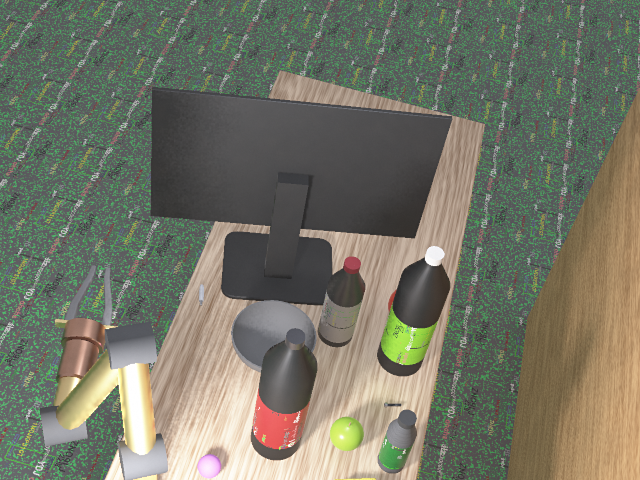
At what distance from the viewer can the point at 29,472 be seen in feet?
7.774

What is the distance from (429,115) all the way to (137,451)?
728 mm

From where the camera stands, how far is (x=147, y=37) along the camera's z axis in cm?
346.4

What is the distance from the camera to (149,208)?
295.7 cm

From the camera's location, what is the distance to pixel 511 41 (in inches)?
146.83

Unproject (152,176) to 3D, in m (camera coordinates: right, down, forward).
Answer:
(-0.302, -0.114, 1.807)

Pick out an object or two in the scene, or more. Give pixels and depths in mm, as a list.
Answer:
- bowl (267, 329): 1905 mm
- ball (209, 466): 1672 mm

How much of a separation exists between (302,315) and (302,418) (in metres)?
0.271

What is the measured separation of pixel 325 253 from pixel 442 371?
814mm

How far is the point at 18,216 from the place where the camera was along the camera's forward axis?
2.871m

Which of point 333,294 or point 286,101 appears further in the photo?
point 333,294

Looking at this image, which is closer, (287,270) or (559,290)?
(287,270)

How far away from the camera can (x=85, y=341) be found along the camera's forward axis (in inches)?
63.94

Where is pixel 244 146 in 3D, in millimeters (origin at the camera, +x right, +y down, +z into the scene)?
(-132, -163, 1751)

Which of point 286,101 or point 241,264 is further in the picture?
point 241,264

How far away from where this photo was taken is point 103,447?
7.995 feet

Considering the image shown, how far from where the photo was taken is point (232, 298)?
6.391 feet

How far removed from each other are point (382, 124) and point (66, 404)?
691mm
